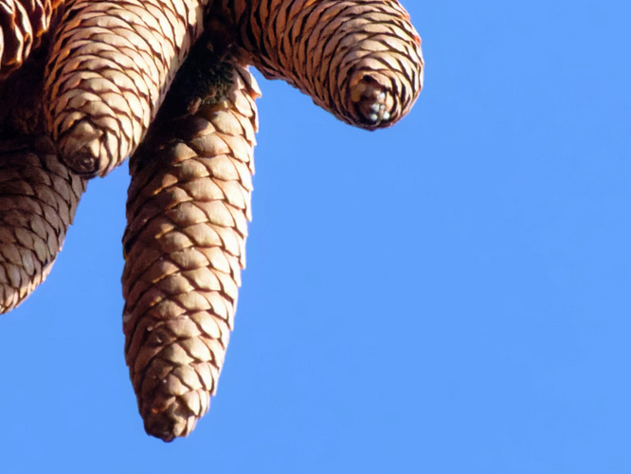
Check whether the spruce cone seen at <188, 241> measures more than 2 centimeters from side to side. Yes or no?
Yes.
What is the longest measurement of the spruce cone seen at <188, 241>? Report lengths in cm. Number only.
11.0
